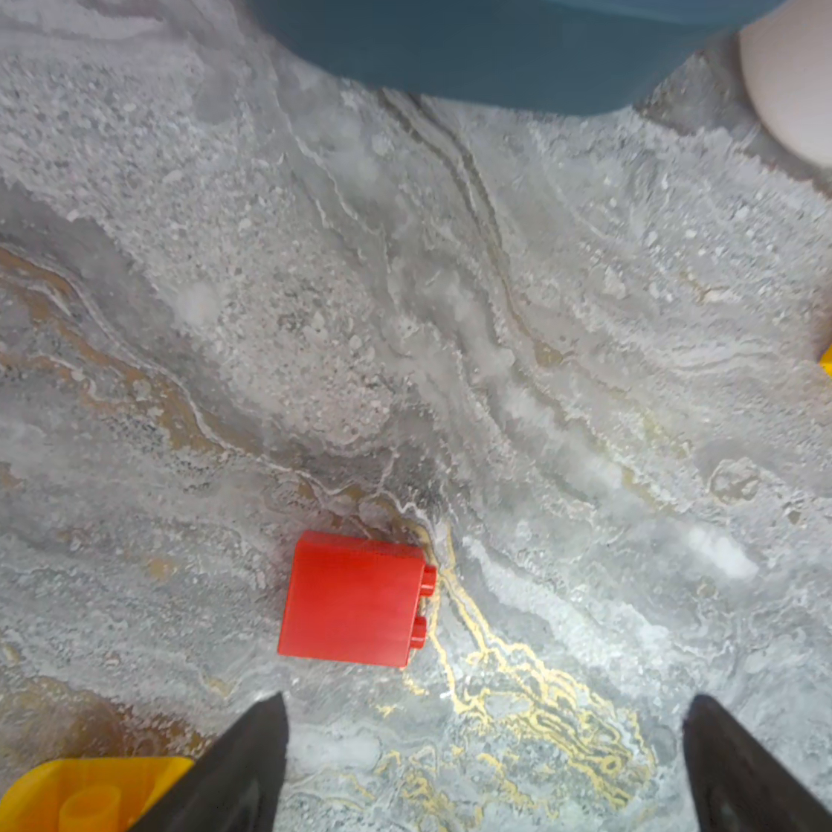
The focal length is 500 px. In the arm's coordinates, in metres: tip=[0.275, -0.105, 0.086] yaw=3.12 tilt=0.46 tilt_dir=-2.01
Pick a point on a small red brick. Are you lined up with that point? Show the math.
Small red brick: pixel (354, 607)
Spot straight below the gripper: (435, 587)
Offset right in the image ~ -0.026 m
Offset up in the image ~ 0.000 m
Image right, in the arm's axes = (cos(yaw), sin(yaw)) = (cos(3.12), sin(3.12)) = (-1.000, 0.022)
Image up, in the arm's axes = (-sin(yaw), cos(yaw)) = (-0.022, -1.000)
Move = offset right * image right + offset up * image up = -0.026 * (-1.000, 0.022) + 0.000 * (-0.022, -1.000) = (0.026, -0.001) m
Target = tip + move = (0.275, -0.105) + (0.026, -0.001) = (0.301, -0.106) m
Distance to move = sqrt(0.026**2 + (-0.001)**2) = 0.026 m
Lined up (within 0.02 m)? 0.026 >= 0.02, so no
